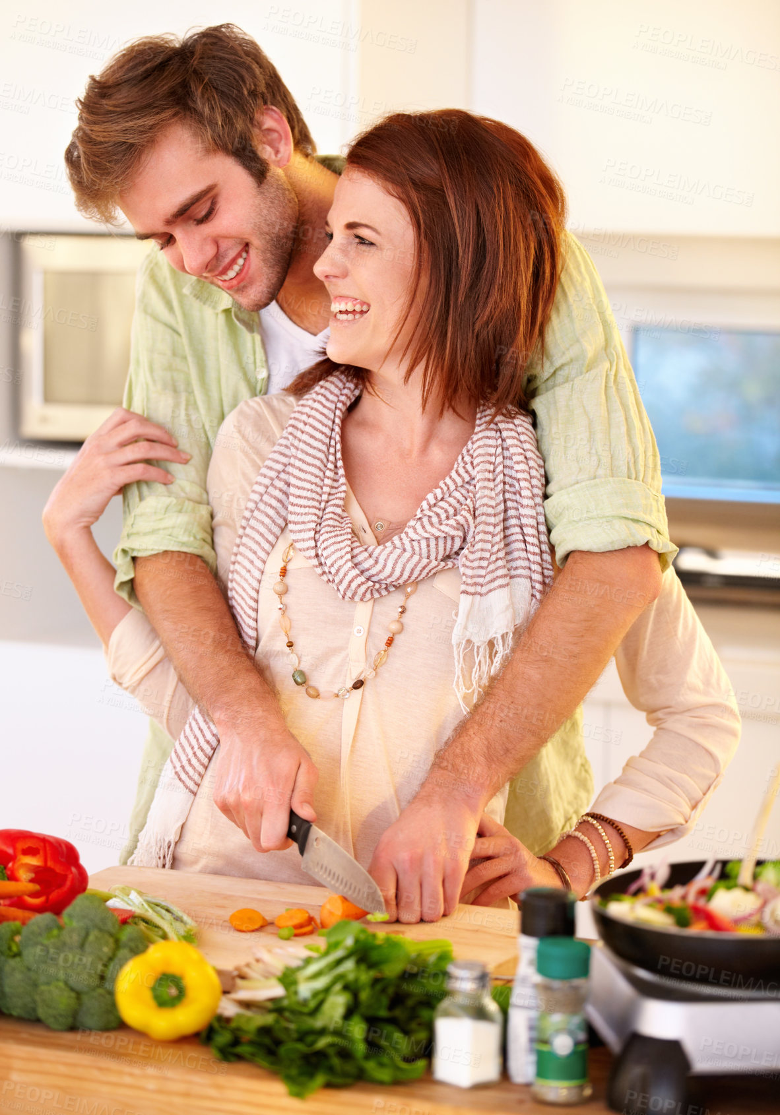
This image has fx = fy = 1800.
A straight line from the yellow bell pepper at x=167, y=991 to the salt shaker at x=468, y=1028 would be 0.22 metres long.
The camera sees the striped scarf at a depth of 1.72 metres.
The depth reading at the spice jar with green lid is 1.22 metres.
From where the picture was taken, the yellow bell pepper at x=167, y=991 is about 1.29 metres away.
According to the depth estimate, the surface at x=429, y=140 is 1.75 metres from the camera.
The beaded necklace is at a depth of 1.74 metres.
